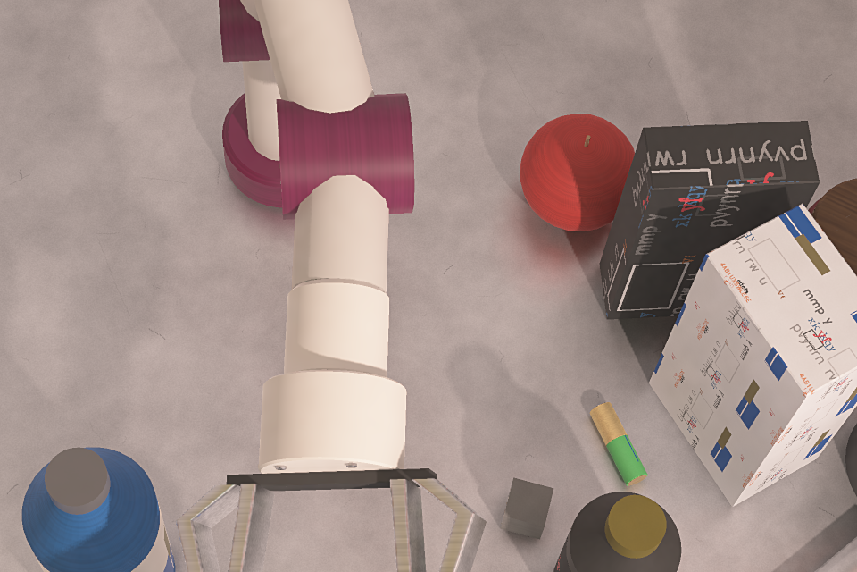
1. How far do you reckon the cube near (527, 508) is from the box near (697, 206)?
20.1cm
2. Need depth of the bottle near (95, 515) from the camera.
85.6cm
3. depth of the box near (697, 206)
95.1cm
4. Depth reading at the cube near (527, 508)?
100.3cm
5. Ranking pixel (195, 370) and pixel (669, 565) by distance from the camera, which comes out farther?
pixel (195, 370)
